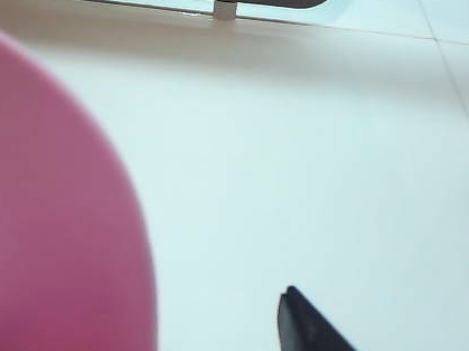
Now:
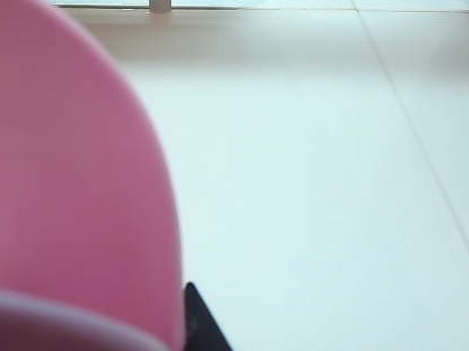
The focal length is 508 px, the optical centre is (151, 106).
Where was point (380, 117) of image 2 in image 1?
[451, 150]
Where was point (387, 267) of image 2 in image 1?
[444, 307]
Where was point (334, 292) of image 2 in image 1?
[380, 324]
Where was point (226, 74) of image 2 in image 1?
[286, 86]
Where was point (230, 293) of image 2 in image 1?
[262, 306]
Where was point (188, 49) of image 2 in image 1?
[248, 58]
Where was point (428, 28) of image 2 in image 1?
out of view
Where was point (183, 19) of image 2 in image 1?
[247, 29]
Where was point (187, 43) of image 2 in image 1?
[248, 51]
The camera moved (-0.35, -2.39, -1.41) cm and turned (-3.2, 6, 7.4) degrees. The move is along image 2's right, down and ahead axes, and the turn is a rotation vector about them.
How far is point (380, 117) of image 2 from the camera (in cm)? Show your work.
Match in image 1: (451, 150)
Lens distortion: small
With the camera's turn undone = (451, 150) rotated by (3.2, -6, -7.4) degrees = (384, 86)
Parallax in y = 86 - 117 = -31 px
Pixels from centre = 86 - 106 = -20 px
Depth = (focal length · move down - pixels from centre · move ahead) / parallax = (508 · (-2.39) - (-20) · (-1.41)) / (-31) = (-1214.12 - 28.2) / (-31) = -1242.32 / (-31) = 40.1 cm
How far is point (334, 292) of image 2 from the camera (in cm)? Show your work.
Match in image 1: (380, 324)
Lens distortion: small
With the camera's turn undone = (380, 324) rotated by (3.2, -6, -7.4) degrees = (337, 257)
Parallax in y = 257 - 292 = -35 px
Pixels from centre = 257 - 106 = 151 px
Depth = (focal length · move down - pixels from centre · move ahead) / parallax = (508 · (-2.39) - 151 · (-1.41)) / (-35) = (-1214.12 - (-212.91)) / (-35) = -1001.21 / (-35) = 28.6 cm
